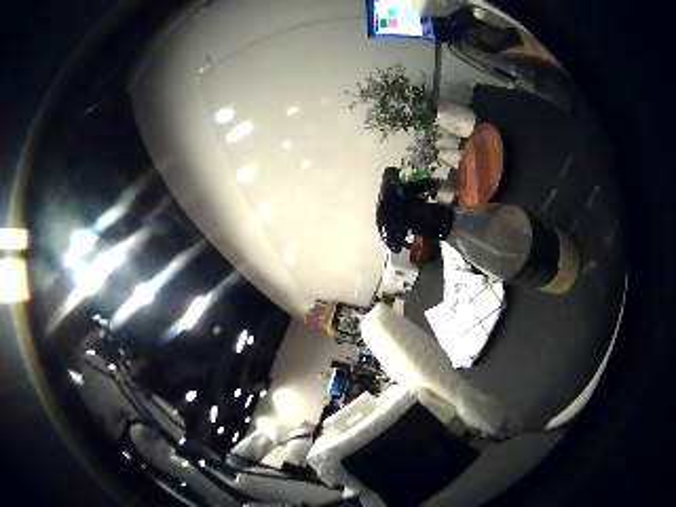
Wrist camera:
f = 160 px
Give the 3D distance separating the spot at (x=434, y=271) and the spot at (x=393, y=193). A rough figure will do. 26 inches.
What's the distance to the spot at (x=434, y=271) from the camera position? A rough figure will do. 26 inches.
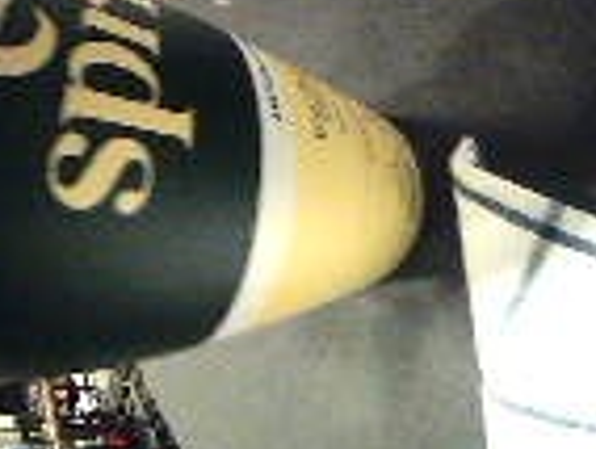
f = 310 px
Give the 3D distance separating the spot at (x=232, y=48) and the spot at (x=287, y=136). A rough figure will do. 1 inch.
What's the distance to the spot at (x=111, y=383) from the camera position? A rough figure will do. 96 inches.
